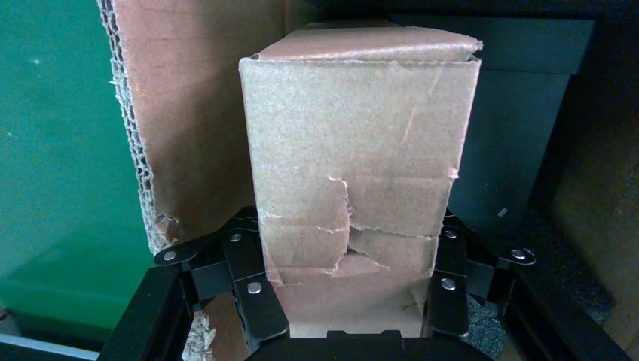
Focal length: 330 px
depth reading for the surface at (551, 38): 26.2 centimeters
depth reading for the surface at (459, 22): 26.9 centimeters
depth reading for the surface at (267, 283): 9.7 centimeters
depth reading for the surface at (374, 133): 8.1 centimeters
